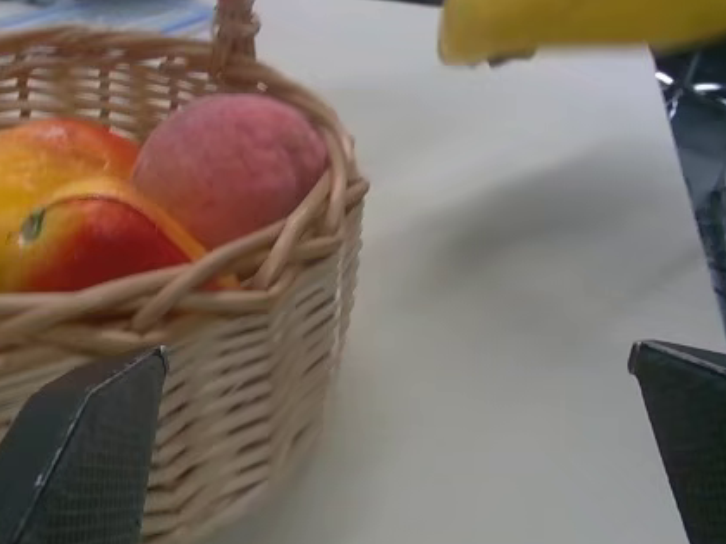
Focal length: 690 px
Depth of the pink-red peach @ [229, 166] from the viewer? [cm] 21.4 cm
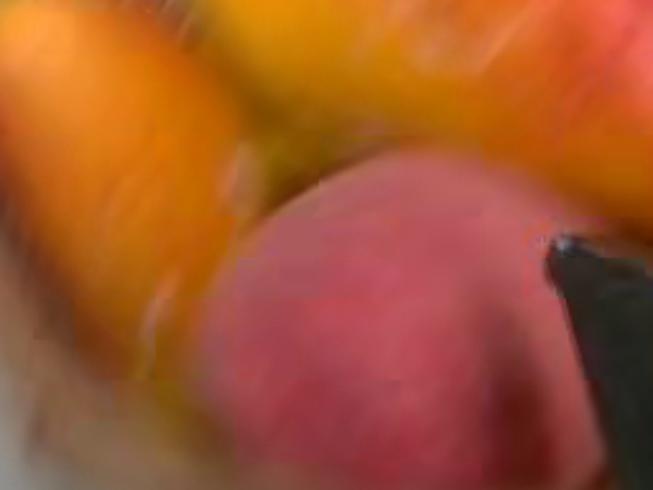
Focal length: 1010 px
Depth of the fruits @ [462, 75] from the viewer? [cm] 16.0 cm
